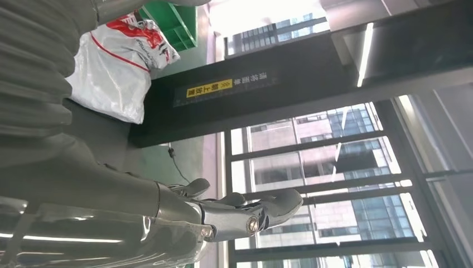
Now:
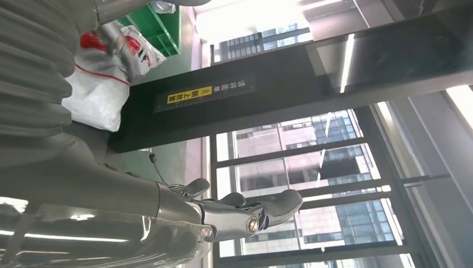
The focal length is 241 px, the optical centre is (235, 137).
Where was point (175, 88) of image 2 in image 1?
[194, 82]
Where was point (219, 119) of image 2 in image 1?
[240, 113]
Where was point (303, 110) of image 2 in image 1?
[329, 103]
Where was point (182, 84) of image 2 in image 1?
[200, 77]
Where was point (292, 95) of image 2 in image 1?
[317, 88]
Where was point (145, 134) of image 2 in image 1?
[165, 129]
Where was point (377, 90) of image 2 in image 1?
[410, 81]
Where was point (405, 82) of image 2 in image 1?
[442, 72]
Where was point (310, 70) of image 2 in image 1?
[336, 60]
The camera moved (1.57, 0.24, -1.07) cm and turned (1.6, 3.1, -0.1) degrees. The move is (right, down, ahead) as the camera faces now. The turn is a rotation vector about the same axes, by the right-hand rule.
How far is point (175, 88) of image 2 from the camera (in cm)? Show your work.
In image 1: (194, 82)
Lens distortion: small
With the camera's turn undone = (194, 82) rotated by (-1.6, -3.1, 0.1) degrees = (181, 88)
Parallax in x = 181 - 175 = 6 px, too small to triangulate
Depth: about 51.3 cm
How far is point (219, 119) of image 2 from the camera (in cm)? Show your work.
In image 1: (240, 113)
Lens distortion: small
With the camera's turn undone = (240, 113) rotated by (-1.6, -3.1, 0.1) degrees = (227, 120)
Parallax in x = 227 - 219 = 8 px, too small to triangulate
Depth: about 44.1 cm
